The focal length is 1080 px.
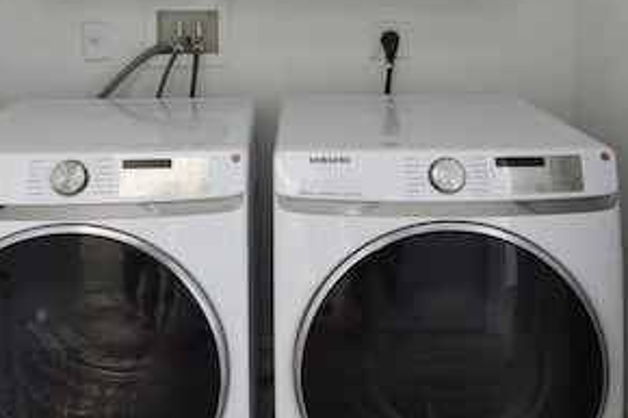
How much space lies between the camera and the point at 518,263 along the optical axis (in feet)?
6.19

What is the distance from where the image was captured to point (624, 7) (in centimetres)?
242

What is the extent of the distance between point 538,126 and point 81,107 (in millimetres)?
1018

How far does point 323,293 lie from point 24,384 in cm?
55

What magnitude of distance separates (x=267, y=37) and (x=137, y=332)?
109 cm

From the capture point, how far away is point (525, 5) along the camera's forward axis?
2757 millimetres

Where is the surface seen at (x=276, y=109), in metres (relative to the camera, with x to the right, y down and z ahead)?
(-0.10, -0.26, 2.76)

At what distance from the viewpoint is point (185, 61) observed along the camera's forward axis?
273 centimetres

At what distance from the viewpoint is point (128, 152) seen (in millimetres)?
1862

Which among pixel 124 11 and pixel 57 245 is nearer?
pixel 57 245

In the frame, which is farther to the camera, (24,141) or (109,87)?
(109,87)

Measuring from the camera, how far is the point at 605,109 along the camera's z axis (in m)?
2.56

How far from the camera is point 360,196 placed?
73.6 inches

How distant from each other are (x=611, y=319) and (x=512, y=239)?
0.24 m

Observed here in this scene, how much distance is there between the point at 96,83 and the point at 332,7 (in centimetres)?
63

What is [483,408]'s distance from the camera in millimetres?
1923

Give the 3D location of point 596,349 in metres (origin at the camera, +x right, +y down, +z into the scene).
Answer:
(0.50, 0.25, 1.92)

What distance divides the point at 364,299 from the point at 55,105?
98 cm

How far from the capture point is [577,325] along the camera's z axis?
1.91 meters

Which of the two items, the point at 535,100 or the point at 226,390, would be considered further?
the point at 535,100

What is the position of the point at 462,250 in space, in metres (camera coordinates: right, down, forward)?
(0.26, 0.07, 1.88)
